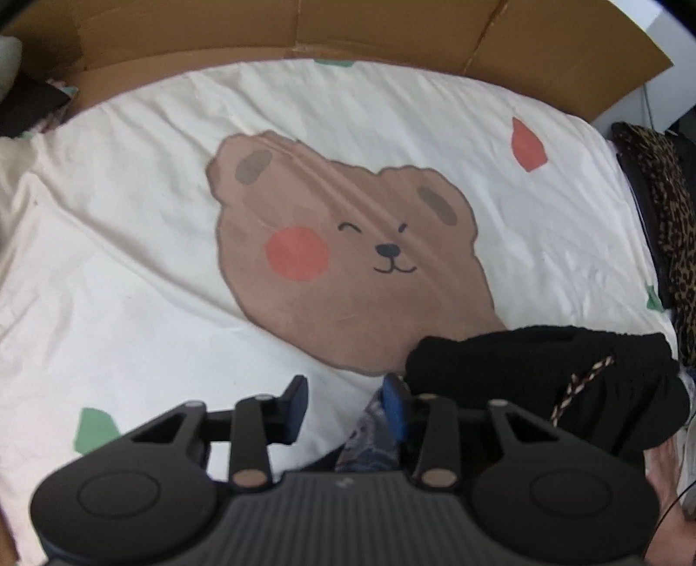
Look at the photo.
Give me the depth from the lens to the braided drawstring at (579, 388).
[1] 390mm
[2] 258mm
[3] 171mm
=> 3
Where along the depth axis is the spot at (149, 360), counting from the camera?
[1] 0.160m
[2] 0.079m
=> 1
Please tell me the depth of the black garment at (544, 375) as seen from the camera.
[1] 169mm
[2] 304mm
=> 1
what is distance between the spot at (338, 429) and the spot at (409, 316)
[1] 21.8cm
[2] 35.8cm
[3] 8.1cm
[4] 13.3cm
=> 3
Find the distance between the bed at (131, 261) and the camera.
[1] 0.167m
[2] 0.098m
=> 1
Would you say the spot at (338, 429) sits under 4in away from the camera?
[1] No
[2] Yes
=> 1
